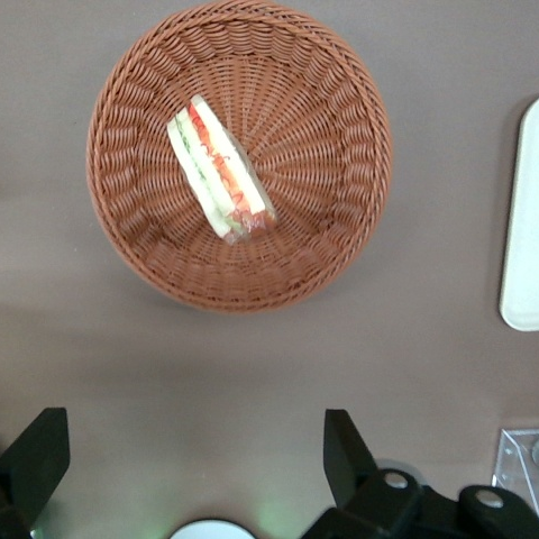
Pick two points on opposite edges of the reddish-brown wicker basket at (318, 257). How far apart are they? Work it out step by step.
True size: about 28.8 cm
Edges: (87, 156), (391, 156)
Apparent size = 391 - 87 = 304 px
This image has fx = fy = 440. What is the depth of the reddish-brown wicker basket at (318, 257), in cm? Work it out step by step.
Depth = focal length * true size / apparent size = 440 * 28.8 / 304 = 41.7 cm
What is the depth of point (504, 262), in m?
0.49
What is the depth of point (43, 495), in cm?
12.9
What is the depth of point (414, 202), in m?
0.48
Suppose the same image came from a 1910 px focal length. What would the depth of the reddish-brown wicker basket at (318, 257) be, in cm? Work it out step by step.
Depth = focal length * true size / apparent size = 1910 * 28.8 / 304 = 180.9 cm
